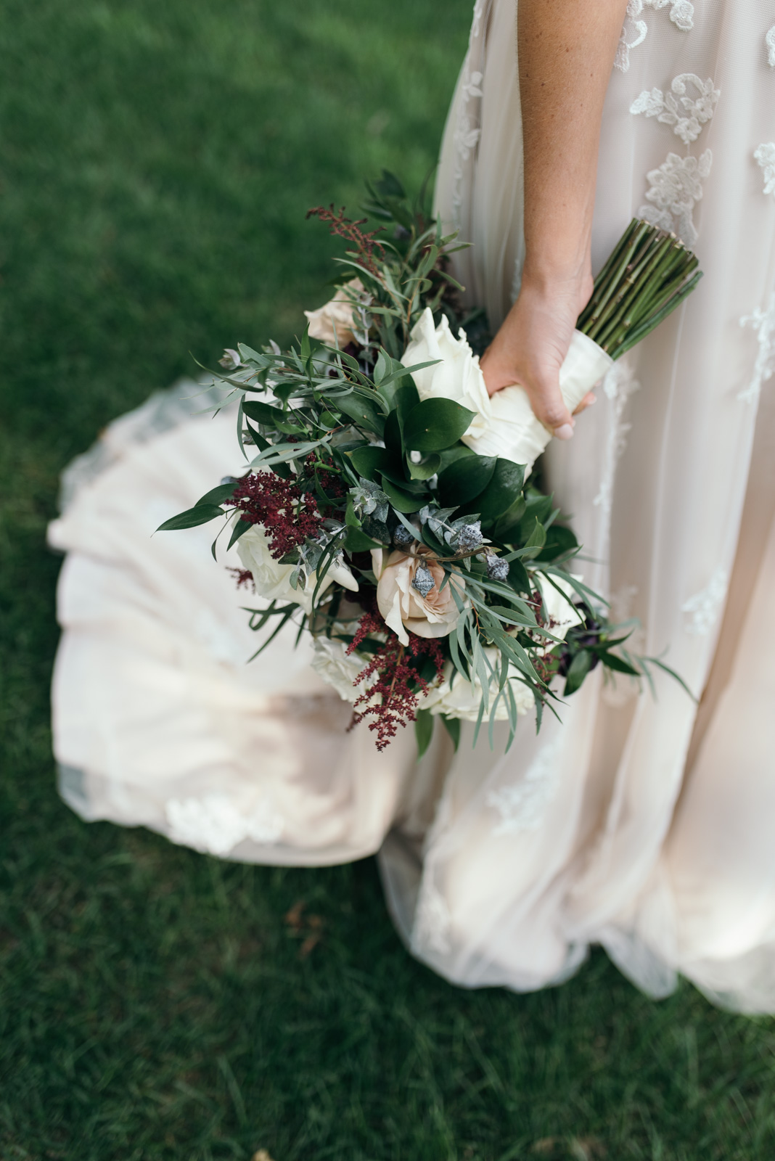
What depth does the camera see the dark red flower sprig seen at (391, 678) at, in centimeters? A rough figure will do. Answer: Its depth is about 76 centimeters.
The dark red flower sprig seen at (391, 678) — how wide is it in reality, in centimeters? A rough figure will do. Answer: Approximately 6 centimeters.
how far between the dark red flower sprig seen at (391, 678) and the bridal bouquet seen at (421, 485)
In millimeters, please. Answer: Estimated: 142 millimeters.
